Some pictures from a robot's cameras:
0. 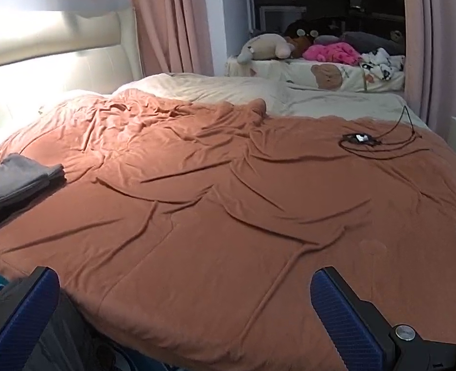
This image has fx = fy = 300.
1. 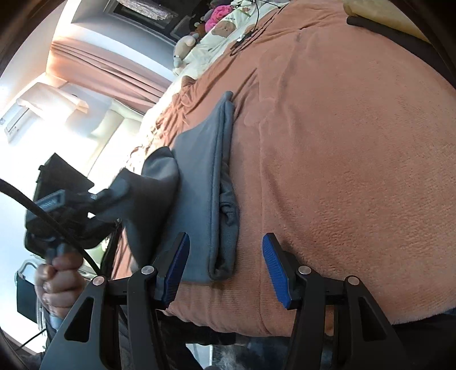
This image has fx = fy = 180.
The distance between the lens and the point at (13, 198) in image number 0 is fifty centimetres.
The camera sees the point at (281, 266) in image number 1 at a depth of nine centimetres.
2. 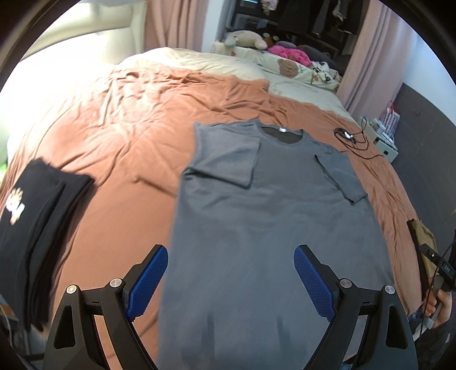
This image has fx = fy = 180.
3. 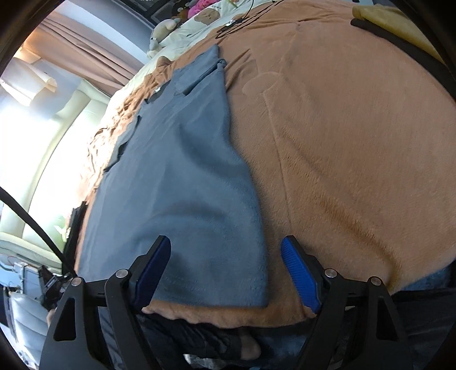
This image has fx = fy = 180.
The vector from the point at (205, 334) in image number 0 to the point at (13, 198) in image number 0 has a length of forty-six centimetres.
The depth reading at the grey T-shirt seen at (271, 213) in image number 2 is thirty-three centimetres.
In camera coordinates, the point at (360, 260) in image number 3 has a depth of nine centimetres.
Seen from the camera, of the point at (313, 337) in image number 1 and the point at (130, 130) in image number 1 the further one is the point at (130, 130) in image number 1.
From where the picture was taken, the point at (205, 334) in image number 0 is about thirty centimetres away.
